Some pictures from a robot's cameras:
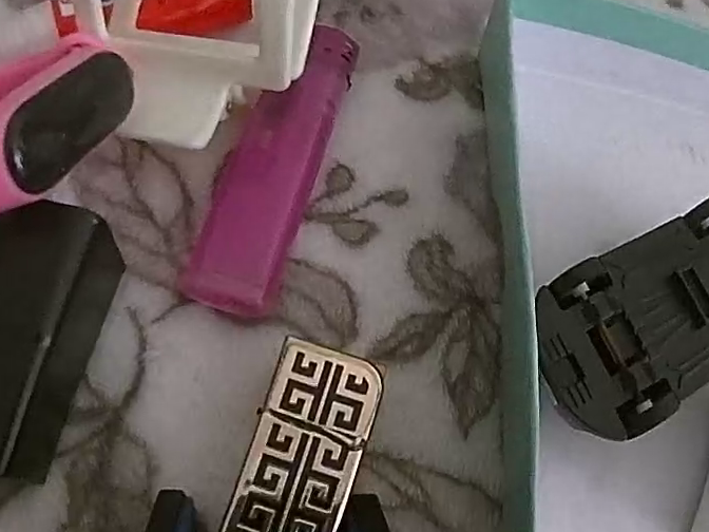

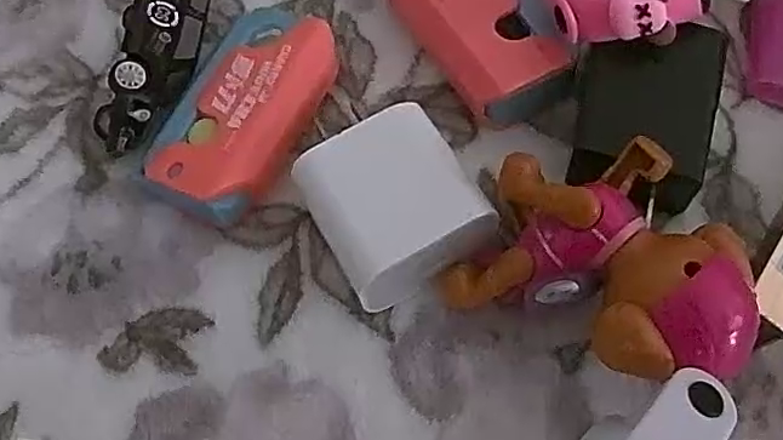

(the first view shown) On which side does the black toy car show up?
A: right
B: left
A
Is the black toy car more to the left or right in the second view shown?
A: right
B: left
B
